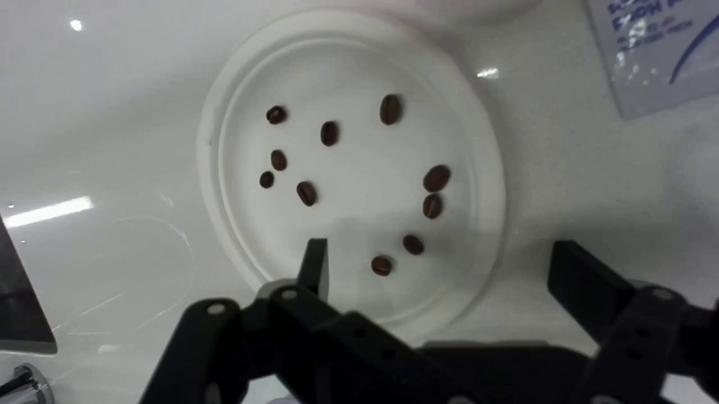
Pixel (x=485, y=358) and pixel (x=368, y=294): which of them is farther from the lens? pixel (x=368, y=294)
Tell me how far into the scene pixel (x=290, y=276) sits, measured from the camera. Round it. 21 cm
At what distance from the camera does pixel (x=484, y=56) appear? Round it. 15 cm
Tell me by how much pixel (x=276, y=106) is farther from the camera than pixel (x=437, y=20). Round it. 4 cm
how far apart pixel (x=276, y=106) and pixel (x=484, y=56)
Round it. 9 cm
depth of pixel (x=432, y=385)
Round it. 7 cm
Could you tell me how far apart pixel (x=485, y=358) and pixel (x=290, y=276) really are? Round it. 14 cm
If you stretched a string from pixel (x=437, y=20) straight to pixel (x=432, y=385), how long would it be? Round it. 13 cm
